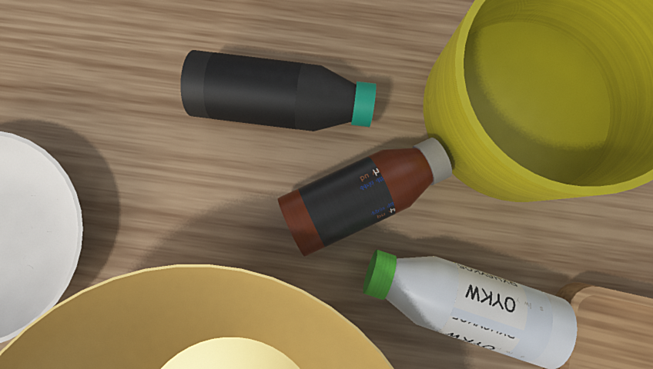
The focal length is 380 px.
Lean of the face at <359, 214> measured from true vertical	58°
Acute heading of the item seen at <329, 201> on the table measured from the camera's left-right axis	25°
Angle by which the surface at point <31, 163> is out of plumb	50°
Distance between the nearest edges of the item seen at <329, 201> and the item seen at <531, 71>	6 mm
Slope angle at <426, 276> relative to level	35°
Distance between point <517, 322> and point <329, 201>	134 mm
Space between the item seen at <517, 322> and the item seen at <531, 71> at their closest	54 mm
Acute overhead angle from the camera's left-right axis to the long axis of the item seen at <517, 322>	18°
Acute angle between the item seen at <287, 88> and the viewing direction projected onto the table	81°
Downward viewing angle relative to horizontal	84°
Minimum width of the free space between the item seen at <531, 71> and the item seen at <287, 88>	39 mm
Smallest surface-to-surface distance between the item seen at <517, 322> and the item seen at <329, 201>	16 mm
